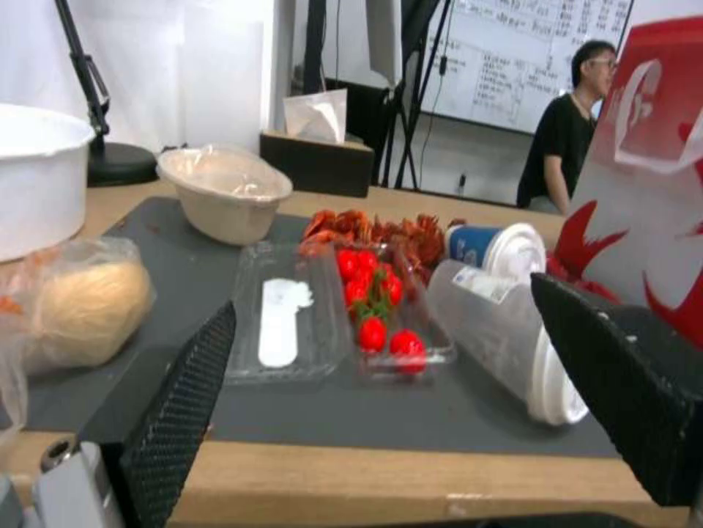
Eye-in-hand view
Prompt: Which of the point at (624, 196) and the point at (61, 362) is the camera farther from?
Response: the point at (624, 196)

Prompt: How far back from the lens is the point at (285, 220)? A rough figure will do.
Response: ~59 cm

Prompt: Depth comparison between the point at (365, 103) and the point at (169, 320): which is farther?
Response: the point at (365, 103)

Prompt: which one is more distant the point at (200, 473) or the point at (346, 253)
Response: the point at (346, 253)

